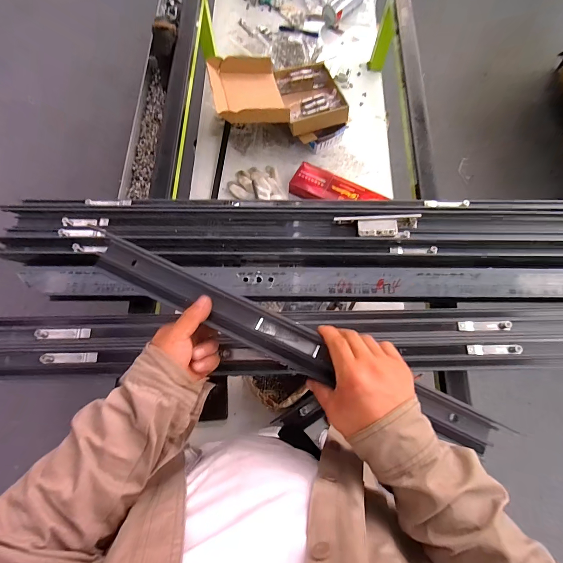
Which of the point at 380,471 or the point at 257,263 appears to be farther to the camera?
the point at 257,263

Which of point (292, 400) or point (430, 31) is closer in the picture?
point (292, 400)

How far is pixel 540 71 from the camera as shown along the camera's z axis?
164.3 centimetres

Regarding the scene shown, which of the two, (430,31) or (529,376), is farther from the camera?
(430,31)

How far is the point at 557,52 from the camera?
5.176 feet

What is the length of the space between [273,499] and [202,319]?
200 mm

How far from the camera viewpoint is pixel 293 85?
0.97 meters

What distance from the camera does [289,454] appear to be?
38.2cm

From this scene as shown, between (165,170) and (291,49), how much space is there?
0.68 meters

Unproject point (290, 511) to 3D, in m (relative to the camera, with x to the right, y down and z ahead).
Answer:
(0.008, 0.206, 0.283)

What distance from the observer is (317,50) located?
102.6cm

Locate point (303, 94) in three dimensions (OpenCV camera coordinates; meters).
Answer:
(0.067, -0.568, 0.959)

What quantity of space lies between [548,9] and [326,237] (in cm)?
200.1

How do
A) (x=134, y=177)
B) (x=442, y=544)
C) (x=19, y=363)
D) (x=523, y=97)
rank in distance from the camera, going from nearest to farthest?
(x=442, y=544) → (x=19, y=363) → (x=134, y=177) → (x=523, y=97)

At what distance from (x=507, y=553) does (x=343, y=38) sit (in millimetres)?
1359

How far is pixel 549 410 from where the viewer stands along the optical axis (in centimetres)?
147.8

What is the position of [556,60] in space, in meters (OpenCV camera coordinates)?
(1.382, -1.112, 1.590)

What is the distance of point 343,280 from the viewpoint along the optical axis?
54.2 cm

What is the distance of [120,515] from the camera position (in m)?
0.32

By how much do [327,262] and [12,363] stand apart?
544 mm

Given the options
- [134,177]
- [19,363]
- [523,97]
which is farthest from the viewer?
[523,97]

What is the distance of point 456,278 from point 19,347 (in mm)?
729

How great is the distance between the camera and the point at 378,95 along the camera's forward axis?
3.360 feet
